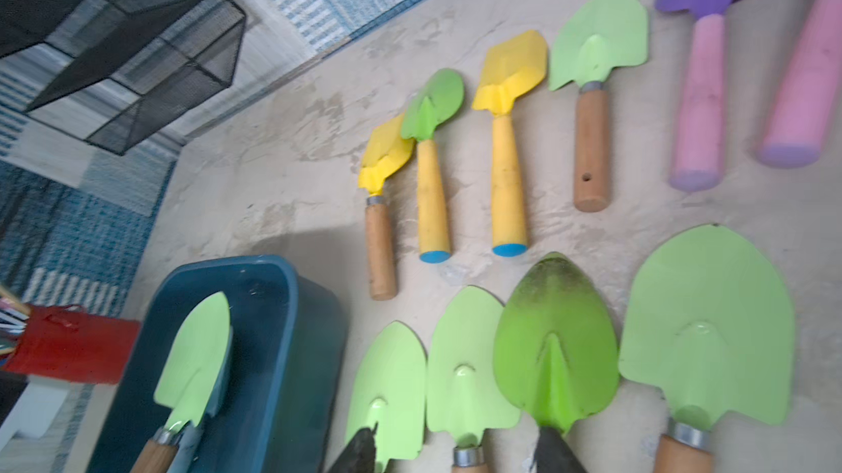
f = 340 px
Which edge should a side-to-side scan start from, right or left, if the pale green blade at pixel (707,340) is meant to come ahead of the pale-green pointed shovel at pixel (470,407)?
right

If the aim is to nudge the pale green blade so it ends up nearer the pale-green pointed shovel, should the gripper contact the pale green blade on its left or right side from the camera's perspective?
right

